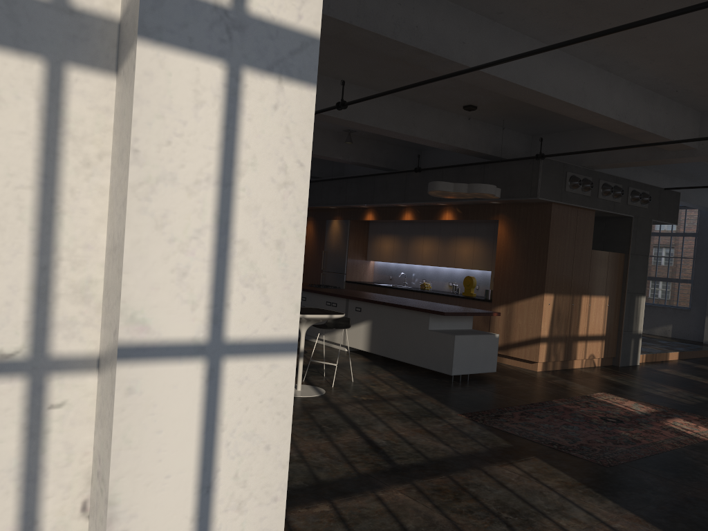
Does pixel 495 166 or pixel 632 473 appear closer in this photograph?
pixel 632 473

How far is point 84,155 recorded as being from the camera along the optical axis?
49.3 inches

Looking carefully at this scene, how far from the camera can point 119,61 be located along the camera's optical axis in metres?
1.26

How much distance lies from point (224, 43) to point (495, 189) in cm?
778

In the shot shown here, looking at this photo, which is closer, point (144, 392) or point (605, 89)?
point (144, 392)

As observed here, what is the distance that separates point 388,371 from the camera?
8.84 meters

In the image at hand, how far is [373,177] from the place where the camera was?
12.6m

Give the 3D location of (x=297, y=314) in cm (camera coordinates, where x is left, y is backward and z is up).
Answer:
(19, -143, -8)

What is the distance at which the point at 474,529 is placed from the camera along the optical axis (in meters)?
3.79

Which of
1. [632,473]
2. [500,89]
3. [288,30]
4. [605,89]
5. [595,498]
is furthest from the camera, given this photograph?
[605,89]

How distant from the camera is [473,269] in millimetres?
11698

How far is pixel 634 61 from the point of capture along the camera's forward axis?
262 inches

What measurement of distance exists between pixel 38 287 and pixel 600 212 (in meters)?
10.6

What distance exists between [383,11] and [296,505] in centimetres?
387

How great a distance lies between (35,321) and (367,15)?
439 cm

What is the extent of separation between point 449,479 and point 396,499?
2.04 feet

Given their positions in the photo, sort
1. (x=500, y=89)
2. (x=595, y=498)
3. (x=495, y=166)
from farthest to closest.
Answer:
(x=495, y=166) > (x=500, y=89) > (x=595, y=498)

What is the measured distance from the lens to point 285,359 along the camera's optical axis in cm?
142

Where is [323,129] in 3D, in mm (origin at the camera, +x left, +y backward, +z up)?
(1071, -11513, 2806)

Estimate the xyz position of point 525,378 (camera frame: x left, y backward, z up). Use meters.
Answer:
(-2.18, -9.14, -1.49)

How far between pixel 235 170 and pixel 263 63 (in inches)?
9.6

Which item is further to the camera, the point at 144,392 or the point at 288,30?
the point at 288,30

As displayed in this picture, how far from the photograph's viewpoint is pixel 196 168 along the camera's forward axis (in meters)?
1.26
